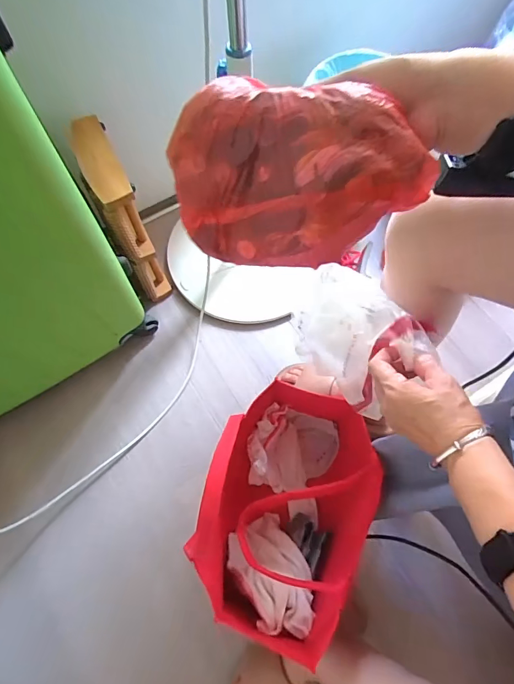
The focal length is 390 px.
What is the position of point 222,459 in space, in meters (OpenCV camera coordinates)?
(-0.046, 0.156, 0.517)

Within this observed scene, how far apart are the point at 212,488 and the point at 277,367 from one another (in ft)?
1.187

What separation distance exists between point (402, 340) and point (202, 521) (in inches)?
12.91

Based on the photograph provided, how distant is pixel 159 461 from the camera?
74.3 cm

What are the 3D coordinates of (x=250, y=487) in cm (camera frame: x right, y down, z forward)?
(-1.2, 27.5, 73.5)

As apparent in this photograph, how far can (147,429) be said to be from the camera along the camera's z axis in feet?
2.499

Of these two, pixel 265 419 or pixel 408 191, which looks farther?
pixel 265 419

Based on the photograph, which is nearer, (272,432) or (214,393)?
(272,432)

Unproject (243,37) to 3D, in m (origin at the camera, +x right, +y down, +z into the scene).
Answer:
(-0.019, -0.429, 0.550)

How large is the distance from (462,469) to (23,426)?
0.700 m

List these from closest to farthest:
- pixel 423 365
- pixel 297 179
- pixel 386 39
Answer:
pixel 297 179, pixel 423 365, pixel 386 39

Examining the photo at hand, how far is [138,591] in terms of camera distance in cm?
70.8

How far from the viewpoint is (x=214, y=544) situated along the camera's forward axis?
0.484 meters

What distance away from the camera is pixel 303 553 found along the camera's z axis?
0.618 metres

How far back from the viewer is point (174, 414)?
2.517 ft

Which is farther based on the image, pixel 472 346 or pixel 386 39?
pixel 386 39

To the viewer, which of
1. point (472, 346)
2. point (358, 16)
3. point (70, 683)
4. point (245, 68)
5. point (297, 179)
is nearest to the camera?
point (297, 179)

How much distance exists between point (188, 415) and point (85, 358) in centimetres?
22.0

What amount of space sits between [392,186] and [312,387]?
56.0 centimetres

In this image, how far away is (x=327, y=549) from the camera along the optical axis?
2.012 feet

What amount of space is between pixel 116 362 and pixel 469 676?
31.16 inches

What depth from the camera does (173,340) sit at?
830 millimetres

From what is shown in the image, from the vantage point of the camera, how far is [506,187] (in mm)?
322
